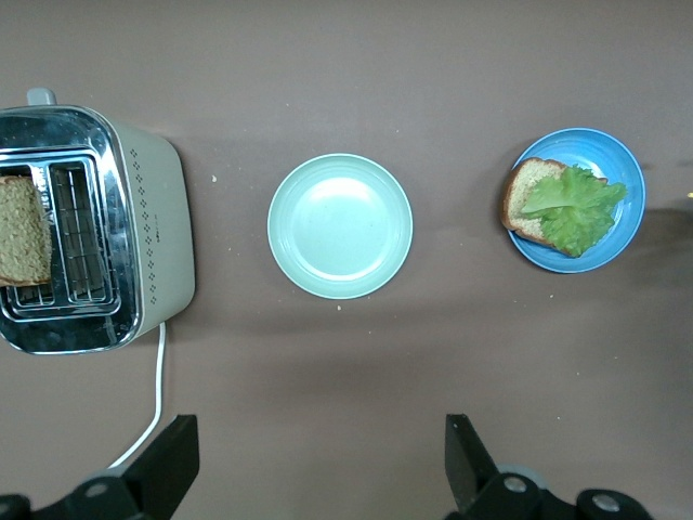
Prompt: Would pushing the toaster to the right, as seen from the camera, move it toward the green lettuce leaf?
Response: yes

Prompt: A vertical line starts at the photo's centre and slides sideways. To cross the toaster before reaching a side edge, which way should it slide, right or left?
Response: left

Prompt: Gust hitting the green lettuce leaf on its outward-facing side: would it move left or right in the photo?
Response: left

Prompt: Suppose a robot must pull the blue plate at (623, 232), not push it, so it ends up further off-centre in the image. Which side of the blue plate at (623, 232) should the gripper hold, right or left?
Response: right

